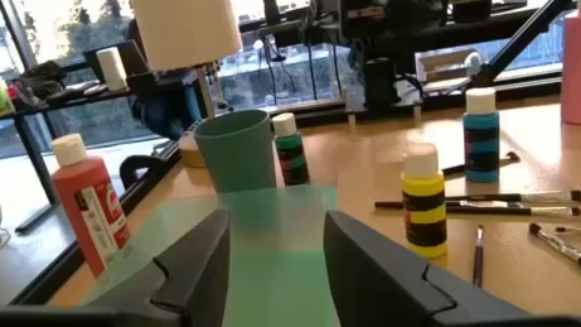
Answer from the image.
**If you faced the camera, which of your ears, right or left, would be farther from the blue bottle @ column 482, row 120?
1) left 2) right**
2)

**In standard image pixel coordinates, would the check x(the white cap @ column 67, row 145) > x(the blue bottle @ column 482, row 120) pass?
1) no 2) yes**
1)

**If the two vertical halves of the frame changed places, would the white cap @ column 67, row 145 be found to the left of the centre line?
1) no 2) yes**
1)

